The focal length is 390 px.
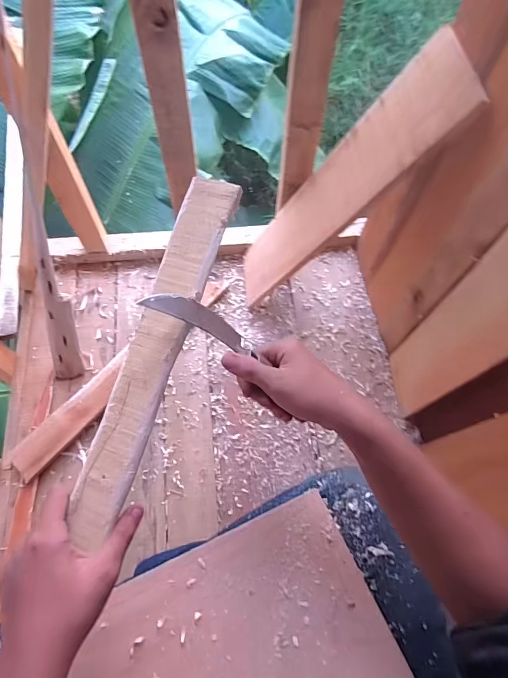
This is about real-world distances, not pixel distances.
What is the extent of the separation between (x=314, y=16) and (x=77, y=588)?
0.636m

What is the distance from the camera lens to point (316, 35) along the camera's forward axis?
49.0cm

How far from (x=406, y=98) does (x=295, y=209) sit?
9.17 inches

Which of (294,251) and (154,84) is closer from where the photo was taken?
(154,84)

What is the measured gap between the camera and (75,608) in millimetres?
282

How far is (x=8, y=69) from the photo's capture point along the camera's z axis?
446mm

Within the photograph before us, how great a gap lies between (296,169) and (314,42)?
0.196 metres

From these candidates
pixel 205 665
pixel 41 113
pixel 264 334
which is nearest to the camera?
pixel 205 665

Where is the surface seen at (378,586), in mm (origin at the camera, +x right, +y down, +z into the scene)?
(138, 274, 453)

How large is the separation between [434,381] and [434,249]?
0.640ft

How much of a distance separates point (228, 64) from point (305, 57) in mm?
1122

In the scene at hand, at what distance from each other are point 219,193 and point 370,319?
0.534 meters

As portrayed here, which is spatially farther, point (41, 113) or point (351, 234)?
point (351, 234)

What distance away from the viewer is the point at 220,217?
0.338 metres

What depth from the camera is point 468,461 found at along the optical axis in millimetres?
506

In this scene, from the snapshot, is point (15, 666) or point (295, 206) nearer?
point (15, 666)

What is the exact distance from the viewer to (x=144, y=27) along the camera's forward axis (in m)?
0.457

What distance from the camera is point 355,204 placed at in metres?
0.568

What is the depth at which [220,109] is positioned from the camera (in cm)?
151.8

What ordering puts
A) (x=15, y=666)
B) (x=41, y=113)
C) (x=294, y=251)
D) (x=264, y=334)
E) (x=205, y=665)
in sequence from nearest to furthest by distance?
(x=15, y=666) < (x=205, y=665) < (x=41, y=113) < (x=294, y=251) < (x=264, y=334)

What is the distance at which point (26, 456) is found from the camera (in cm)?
65.2

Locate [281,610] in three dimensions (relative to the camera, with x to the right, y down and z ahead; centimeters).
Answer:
(2.7, 28.2, 41.8)

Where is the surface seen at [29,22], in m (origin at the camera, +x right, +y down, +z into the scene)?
(-0.233, -0.329, 0.387)
